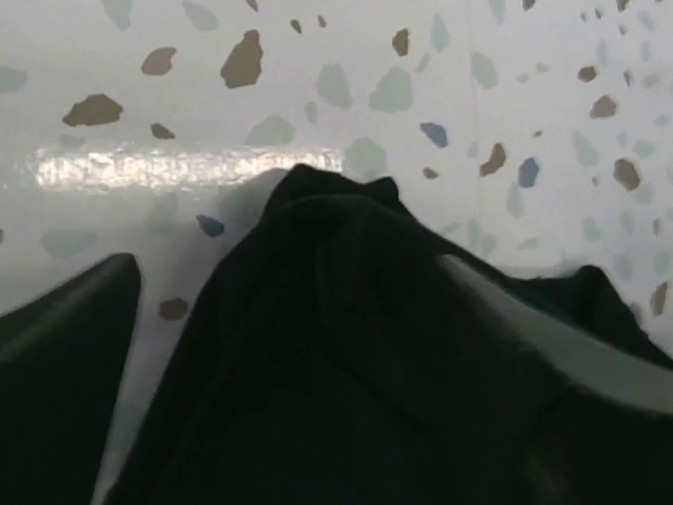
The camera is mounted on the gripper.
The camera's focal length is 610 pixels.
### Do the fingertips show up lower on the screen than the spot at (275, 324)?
no

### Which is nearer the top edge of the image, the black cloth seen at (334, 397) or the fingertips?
the fingertips

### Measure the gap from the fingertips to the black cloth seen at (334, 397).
about 9 centimetres

